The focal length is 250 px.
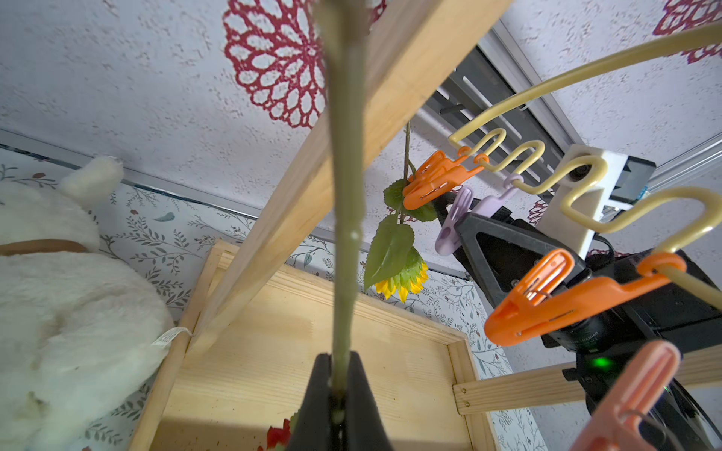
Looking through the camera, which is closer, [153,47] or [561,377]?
[153,47]

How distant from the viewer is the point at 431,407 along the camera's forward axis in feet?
1.540

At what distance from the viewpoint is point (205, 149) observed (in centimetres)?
40.1

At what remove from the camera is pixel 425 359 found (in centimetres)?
52.2

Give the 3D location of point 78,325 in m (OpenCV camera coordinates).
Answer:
(-0.190, 0.069, 0.181)

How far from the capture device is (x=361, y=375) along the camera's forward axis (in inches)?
3.14

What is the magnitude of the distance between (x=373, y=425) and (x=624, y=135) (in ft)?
2.457

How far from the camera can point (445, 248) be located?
22.2 cm

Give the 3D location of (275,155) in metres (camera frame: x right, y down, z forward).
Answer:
(-0.116, -0.107, 0.428)

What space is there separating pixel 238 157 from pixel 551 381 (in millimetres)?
611

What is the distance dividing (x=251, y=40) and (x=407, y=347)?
54.2 cm

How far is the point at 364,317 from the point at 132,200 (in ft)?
1.362

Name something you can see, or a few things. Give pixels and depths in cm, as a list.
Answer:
- orange clothespin (437, 179): 24.5 cm

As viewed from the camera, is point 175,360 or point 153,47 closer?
point 175,360

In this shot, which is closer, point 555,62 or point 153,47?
point 153,47

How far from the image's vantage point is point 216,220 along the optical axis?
0.427m

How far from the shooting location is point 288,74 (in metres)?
0.335

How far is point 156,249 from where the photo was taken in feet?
1.146
